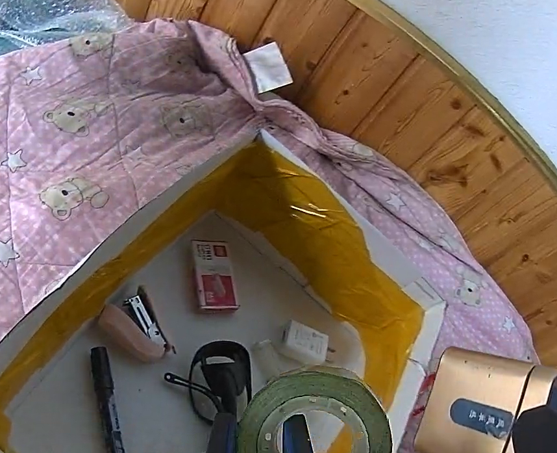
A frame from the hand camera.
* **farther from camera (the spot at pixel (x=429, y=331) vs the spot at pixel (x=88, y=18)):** The spot at pixel (x=88, y=18).
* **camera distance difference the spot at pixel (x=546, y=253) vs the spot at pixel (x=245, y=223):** 3.5 in.
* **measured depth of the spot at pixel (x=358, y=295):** 15.0 in.
